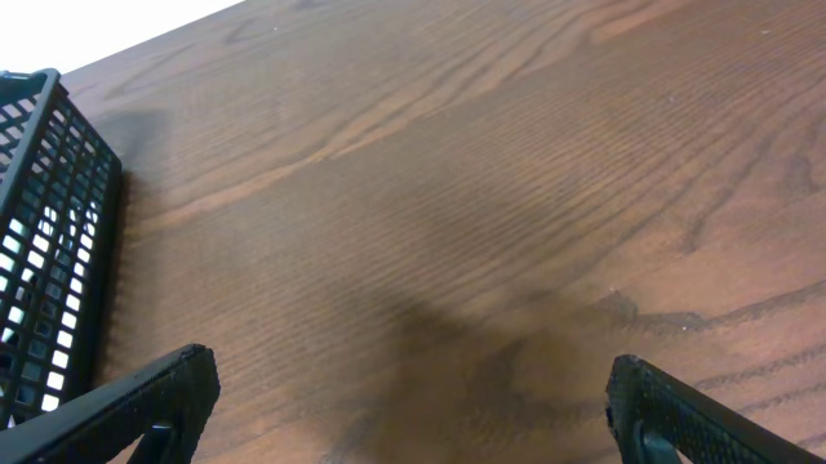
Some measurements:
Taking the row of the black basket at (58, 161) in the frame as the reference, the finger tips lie below it.
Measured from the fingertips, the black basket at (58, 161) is 0.30 m away.
